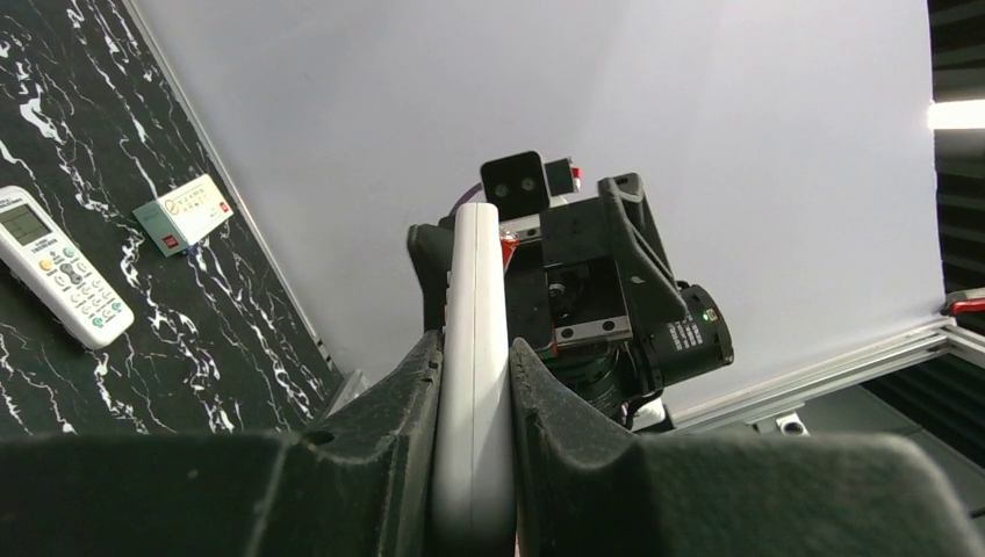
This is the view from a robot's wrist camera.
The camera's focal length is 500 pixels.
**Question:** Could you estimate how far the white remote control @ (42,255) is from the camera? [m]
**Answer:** 0.369 m

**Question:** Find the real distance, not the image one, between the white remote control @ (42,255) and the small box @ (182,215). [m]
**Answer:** 0.163 m

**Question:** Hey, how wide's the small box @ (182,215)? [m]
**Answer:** 0.057 m

